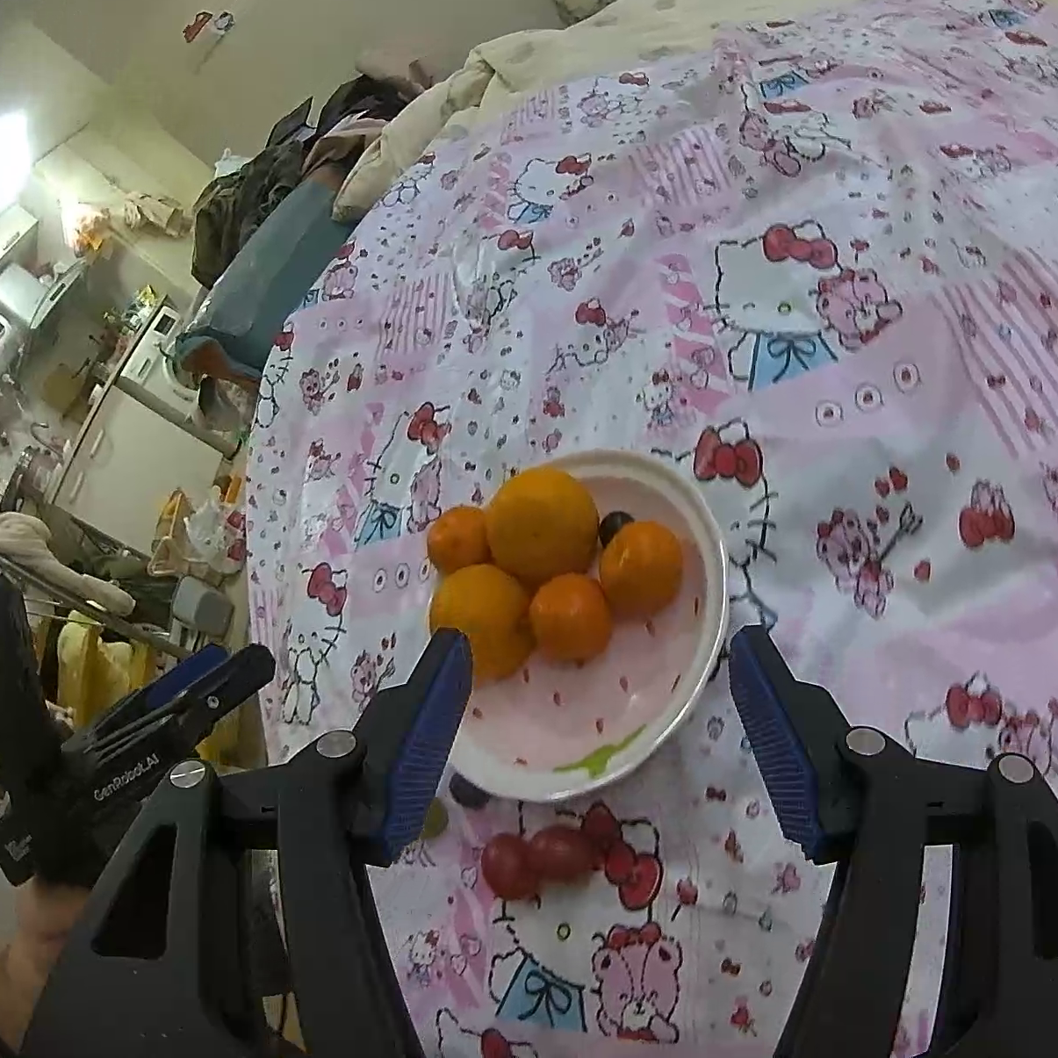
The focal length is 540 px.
What vertical direction in the picture is the smaller orange at [570, 620] from the smaller red tomato at [507, 869], up or down?
=> Up.
With the gripper camera view in mind, would the smaller orange at [570, 620] be narrower than 81 millimetres?
=> Yep.
